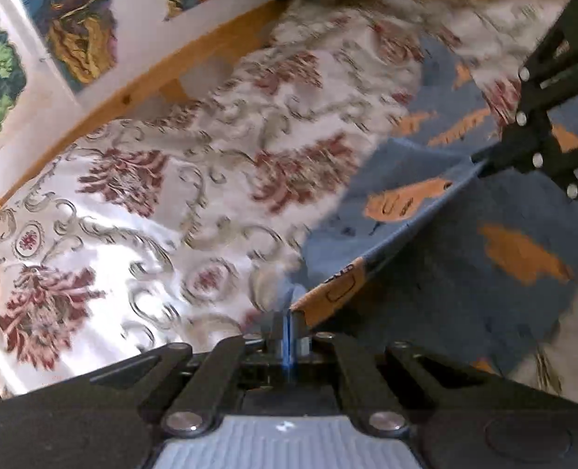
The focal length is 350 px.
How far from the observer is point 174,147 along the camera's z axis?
0.568 metres

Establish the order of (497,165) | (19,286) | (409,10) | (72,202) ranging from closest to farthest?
(497,165) → (19,286) → (72,202) → (409,10)

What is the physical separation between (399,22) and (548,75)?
0.618m

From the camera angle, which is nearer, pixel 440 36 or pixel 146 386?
pixel 146 386

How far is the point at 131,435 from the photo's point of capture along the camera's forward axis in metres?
0.050

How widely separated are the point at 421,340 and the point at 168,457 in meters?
0.211

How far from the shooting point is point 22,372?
0.783ft

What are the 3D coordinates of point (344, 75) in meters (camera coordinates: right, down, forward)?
(0.105, -0.304, 0.606)

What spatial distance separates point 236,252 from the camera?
39.2cm

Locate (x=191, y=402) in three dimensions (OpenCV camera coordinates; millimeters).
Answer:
(-20, 34, 63)

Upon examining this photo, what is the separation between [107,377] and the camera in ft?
0.230

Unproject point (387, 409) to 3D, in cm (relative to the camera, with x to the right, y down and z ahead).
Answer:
(1.9, 3.4, 6.0)

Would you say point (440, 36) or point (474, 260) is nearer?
point (474, 260)

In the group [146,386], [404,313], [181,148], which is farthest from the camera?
[181,148]

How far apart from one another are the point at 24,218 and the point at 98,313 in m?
0.296

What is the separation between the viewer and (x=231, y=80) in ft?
2.491

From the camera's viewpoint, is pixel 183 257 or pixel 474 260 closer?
pixel 474 260

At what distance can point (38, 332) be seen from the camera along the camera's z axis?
276 millimetres

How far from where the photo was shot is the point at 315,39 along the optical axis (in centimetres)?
65.1

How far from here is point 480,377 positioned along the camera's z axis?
6.9cm

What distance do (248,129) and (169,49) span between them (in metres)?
0.443

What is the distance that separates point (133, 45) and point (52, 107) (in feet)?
0.814

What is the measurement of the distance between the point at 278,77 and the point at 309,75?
6.0 centimetres
